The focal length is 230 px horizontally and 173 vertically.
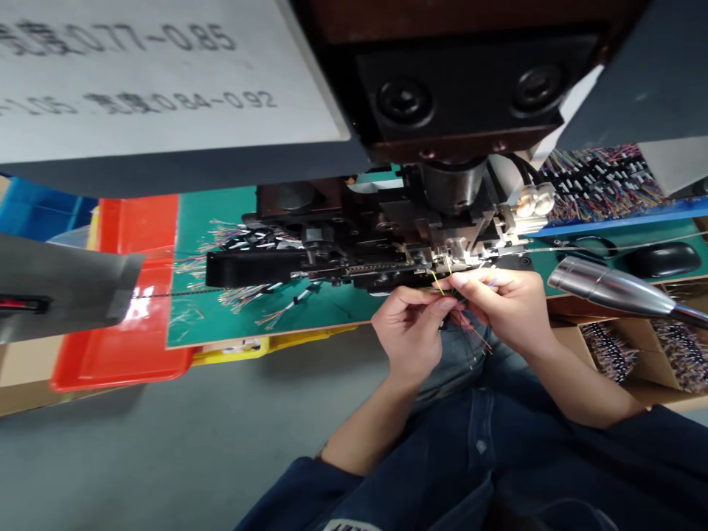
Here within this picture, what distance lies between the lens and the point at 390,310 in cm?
23.5

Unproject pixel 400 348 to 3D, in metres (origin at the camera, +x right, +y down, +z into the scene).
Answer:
(0.044, 0.110, 0.230)

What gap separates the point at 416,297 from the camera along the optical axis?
0.22 meters

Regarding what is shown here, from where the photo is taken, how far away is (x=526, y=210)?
0.15m

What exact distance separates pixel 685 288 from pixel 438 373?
858 mm

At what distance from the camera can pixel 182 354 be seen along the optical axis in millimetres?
628

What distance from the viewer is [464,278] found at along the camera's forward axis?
18.7 centimetres

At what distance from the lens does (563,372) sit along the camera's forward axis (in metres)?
0.18

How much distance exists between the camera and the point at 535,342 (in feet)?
0.56

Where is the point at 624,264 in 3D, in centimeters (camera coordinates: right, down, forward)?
(37.7, -0.4, 22.4)

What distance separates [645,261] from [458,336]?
32.0cm

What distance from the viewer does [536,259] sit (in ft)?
0.90

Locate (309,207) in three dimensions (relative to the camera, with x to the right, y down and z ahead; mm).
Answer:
(-22, -41, 144)

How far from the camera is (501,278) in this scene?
185 millimetres
